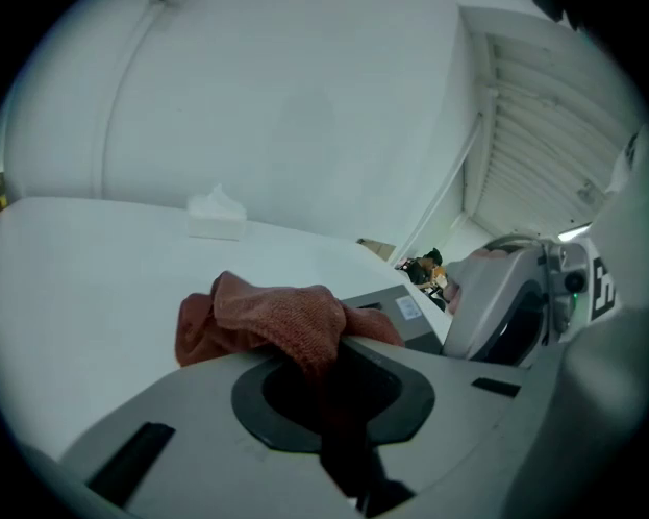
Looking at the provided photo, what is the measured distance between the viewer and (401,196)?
87.9cm

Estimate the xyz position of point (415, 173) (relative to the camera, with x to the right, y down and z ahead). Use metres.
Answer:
(0.547, -0.522, 0.807)

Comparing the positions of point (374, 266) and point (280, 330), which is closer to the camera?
point (280, 330)

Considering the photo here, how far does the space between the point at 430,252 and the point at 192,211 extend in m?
2.54

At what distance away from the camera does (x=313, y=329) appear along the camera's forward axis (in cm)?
8.4

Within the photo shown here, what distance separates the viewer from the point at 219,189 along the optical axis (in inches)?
9.44

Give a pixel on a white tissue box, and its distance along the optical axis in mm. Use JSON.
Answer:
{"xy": [216, 216], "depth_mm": 227}

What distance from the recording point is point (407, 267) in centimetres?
215.2

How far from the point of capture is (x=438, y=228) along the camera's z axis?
244.7 centimetres

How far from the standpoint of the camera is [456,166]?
3.502 ft

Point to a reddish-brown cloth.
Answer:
(269,321)

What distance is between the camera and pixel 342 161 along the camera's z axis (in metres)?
0.50

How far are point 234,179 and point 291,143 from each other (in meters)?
0.18

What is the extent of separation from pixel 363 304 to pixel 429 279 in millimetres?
2197

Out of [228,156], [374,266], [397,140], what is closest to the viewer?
[228,156]

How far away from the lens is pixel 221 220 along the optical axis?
234 millimetres

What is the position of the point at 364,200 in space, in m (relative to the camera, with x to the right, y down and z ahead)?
(0.187, -0.279, 0.706)

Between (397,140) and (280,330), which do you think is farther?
(397,140)

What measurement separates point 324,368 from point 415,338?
7.2 cm
